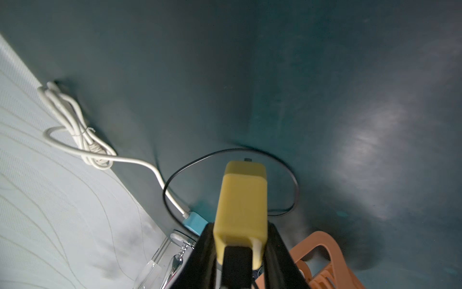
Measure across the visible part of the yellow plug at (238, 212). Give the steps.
Physical size ≈ 2.4 cm
Opposite edges: (217, 210), (267, 217)
Size in the image = √((267 - 217)² + (217 - 210)²) = 50 px
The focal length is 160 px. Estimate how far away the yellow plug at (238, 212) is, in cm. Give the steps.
Depth = focal length × physical size / size in the image = 160 × 2.4 / 50 = 7.7 cm
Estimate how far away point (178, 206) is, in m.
0.380
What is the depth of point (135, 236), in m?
0.681
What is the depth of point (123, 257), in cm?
64.3
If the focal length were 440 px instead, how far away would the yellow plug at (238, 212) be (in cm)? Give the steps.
Depth = focal length × physical size / size in the image = 440 × 2.4 / 50 = 21.1 cm
